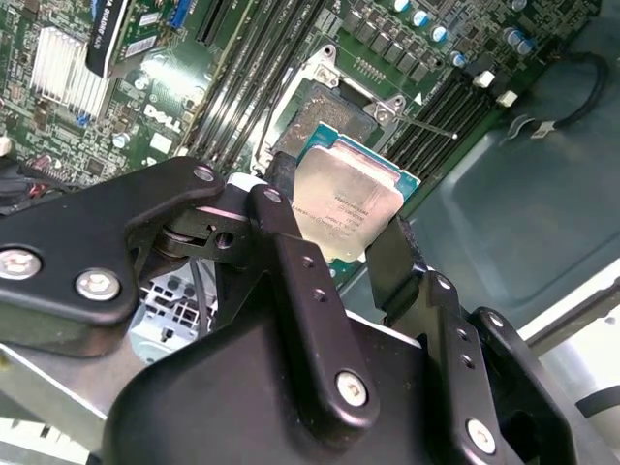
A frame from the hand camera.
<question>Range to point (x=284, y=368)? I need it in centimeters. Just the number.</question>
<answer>7</answer>
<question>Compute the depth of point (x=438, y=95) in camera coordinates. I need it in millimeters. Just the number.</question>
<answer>246</answer>
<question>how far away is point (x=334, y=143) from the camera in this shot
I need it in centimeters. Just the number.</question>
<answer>14</answer>
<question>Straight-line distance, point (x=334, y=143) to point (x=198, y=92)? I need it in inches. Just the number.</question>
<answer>6</answer>
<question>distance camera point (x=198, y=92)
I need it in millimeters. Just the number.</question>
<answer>253</answer>
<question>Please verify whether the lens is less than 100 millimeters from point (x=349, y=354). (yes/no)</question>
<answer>Yes.</answer>
